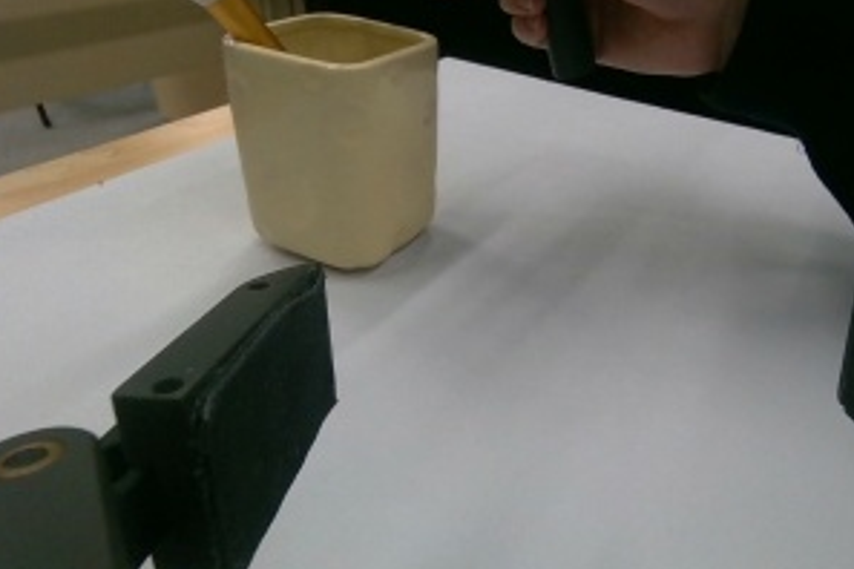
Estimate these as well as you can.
The real-world width of the cup is close to 9.8 cm.
